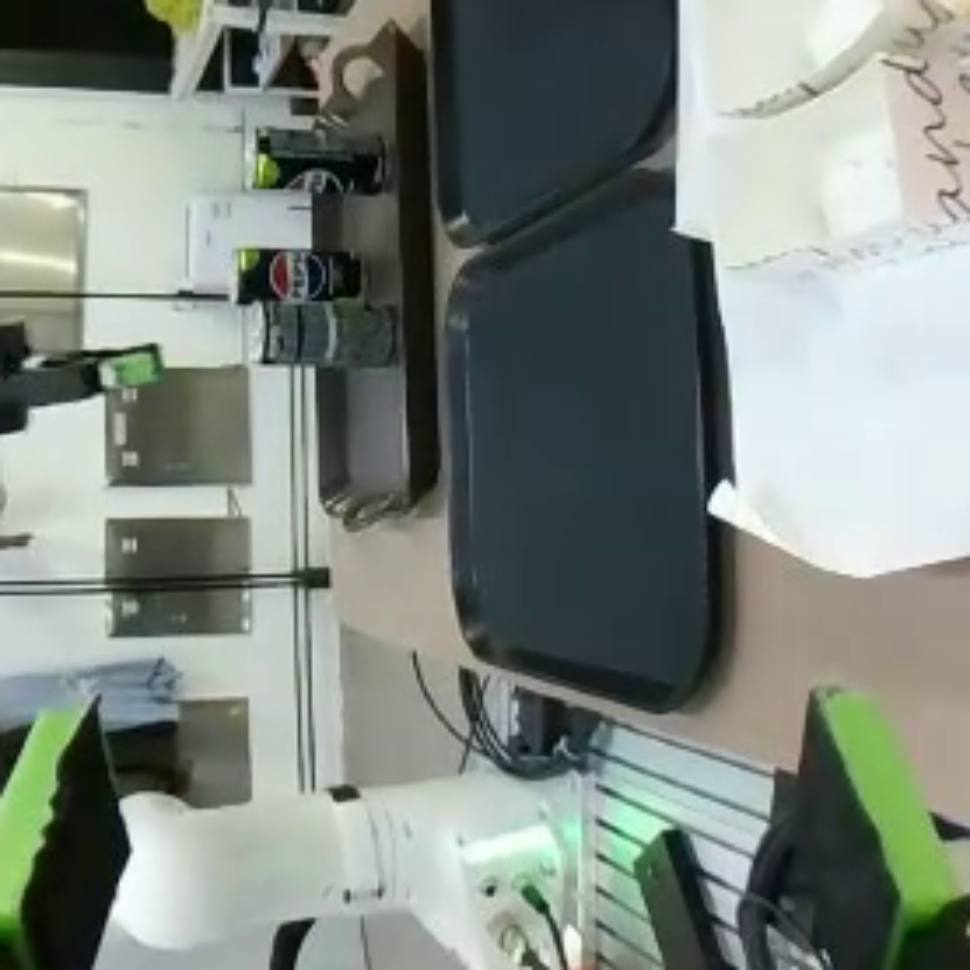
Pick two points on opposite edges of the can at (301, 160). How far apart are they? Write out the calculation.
Actual size ≈ 11.6 cm
Endpoints: (246, 157), (386, 165)
Size in pixels = √((386 − 246)² + (165 − 157)²) = 140 px
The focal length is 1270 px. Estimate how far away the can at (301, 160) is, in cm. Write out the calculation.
Depth = focal length × actual size / size in pixels = 1270 × 11.6 / 140 = 105.2 cm
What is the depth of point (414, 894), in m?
1.02
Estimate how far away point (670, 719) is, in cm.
60.0
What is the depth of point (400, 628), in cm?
102.0
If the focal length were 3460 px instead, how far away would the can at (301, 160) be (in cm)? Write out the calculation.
Depth = focal length × actual size / size in pixels = 3460 × 11.6 / 140 = 286.7 cm
